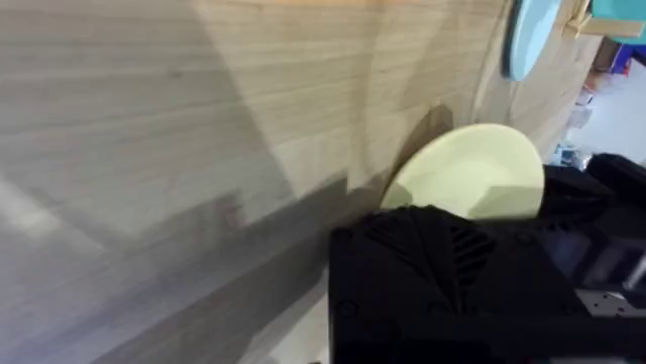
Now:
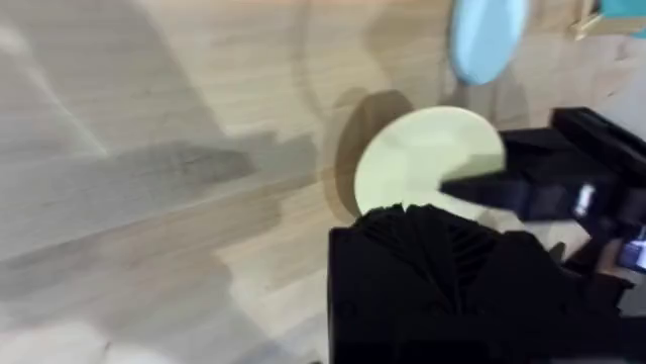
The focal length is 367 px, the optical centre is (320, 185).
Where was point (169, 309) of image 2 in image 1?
out of view
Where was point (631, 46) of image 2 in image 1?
[584, 48]
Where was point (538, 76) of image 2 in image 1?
[541, 73]
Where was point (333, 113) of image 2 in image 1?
[407, 115]
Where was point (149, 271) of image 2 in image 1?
out of view
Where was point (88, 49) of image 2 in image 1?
out of view
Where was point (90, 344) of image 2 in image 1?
out of view
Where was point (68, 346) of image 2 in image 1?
out of view
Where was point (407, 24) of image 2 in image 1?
out of view
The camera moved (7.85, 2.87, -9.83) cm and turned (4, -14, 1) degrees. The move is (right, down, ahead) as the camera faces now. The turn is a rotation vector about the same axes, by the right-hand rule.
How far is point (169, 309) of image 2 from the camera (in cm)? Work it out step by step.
In image 1: out of view, so can't triangulate
Estimated depth ≈ 24.3 cm
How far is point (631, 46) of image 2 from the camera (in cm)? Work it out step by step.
In image 1: (584, 48)
Lens distortion: small
With the camera's turn undone = (584, 48) rotated by (-4, 14, -1) degrees = (739, 40)
Parallax in x = 739 - 631 = 108 px
Pixels from centre = 739 - 320 = 419 px
Depth = (focal length · move right - pixels from centre · move ahead) / parallax = (367 · 7.85 - 419 · (-9.83)) / 108 = (2880.95 - (-4118.77)) / 108 = 6999.72 / 108 = 64.8 cm
